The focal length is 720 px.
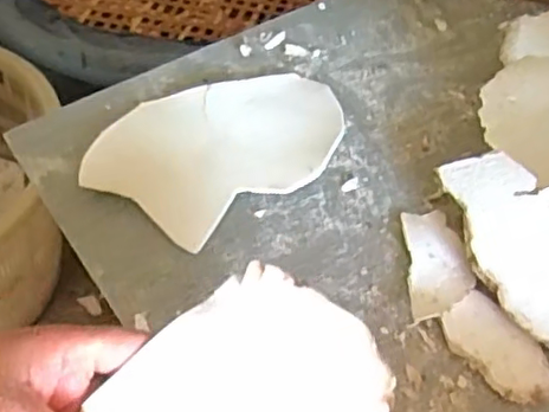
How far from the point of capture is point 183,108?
0.52 meters

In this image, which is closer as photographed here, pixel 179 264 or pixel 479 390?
pixel 479 390

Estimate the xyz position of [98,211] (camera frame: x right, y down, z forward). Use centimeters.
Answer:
(-11.6, 0.4, 48.3)

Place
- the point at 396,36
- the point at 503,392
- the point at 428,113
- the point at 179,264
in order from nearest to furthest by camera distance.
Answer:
the point at 503,392 → the point at 179,264 → the point at 428,113 → the point at 396,36

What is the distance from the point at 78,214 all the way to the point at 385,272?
20.5cm

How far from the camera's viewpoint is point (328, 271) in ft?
1.46

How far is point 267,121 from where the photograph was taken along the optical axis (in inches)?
20.26

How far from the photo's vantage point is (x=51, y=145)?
517mm

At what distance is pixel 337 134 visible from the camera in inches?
19.68

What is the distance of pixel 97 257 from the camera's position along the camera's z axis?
45.9 cm

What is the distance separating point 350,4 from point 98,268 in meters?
0.32

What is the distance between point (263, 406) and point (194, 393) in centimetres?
3.1

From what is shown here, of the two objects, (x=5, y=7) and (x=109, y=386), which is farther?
(x=5, y=7)

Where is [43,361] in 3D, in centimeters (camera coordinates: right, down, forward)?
(-9.5, 6.4, 29.9)

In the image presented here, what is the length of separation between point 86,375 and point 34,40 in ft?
2.68

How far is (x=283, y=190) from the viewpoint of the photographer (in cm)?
47.9

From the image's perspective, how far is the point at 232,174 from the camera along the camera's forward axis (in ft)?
1.58

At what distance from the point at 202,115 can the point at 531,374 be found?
0.28 meters

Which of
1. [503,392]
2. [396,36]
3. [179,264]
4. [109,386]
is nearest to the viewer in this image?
[109,386]

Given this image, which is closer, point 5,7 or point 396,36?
point 396,36

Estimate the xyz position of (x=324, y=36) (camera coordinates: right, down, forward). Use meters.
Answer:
(0.041, -0.138, 0.586)

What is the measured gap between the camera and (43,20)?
3.479ft

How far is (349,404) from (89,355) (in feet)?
0.38
